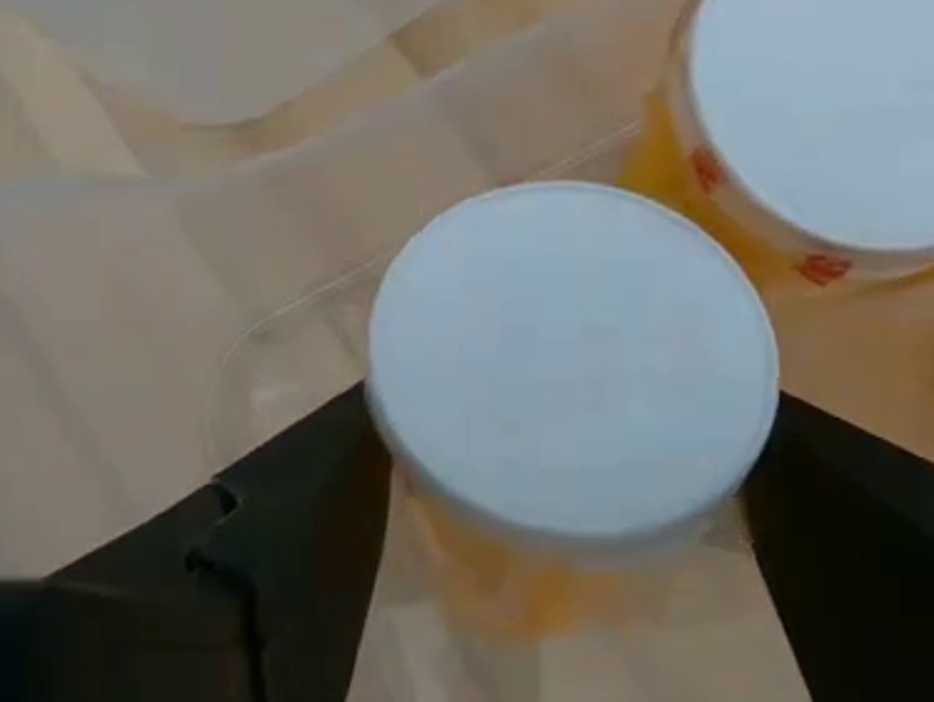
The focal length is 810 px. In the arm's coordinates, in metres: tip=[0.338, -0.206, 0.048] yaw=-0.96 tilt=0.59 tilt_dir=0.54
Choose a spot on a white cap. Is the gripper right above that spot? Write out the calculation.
White cap: pixel (575, 355)
Spot straight below the gripper: (574, 410)
Gap right in the picture ≈ -0.004 m
Gap up in the picture ≈ 0.004 m
Picture right, in the arm's axes = (cos(yaw), sin(yaw)) = (cos(-0.96), sin(-0.96)) = (0.574, -0.819)
Picture up, in the arm's axes = (-sin(yaw), cos(yaw)) = (0.819, 0.574)
Move = gap right × picture right + gap up × picture up = -0.004 × (0.574, -0.819) + 0.004 × (0.819, 0.574) = (0.001, 0.006) m
New position = tip + move = (0.338, -0.206) + (0.001, 0.006) = (0.339, -0.200) m
Length of the move = √(0.001² + 0.006²) = 0.006 m
Lined up (within 0.02 m)? 0.006 < 0.02, so yes
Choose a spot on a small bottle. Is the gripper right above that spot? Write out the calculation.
Small bottle: pixel (840, 146)
Spot straight below the gripper: (574, 410)
Gap right in the picture ≈ 0.029 m
Gap up in the picture ≈ 0.029 m
Picture right, in the arm's axes = (cos(yaw), sin(yaw)) = (cos(-0.96), sin(-0.96)) = (0.574, -0.819)
Picture up, in the arm's axes = (-sin(yaw), cos(yaw)) = (0.819, 0.574)
Move = gap right × picture right + gap up × picture up = 0.029 × (0.574, -0.819) + 0.029 × (0.819, 0.574) = (0.040, -0.007) m
New position = tip + move = (0.338, -0.206) + (0.040, -0.007) = (0.378, -0.213) m
Length of the move = √(0.040² + (-0.007)²) = 0.041 m
Lined up (within 0.02 m)? 0.041 ≥ 0.02, so no
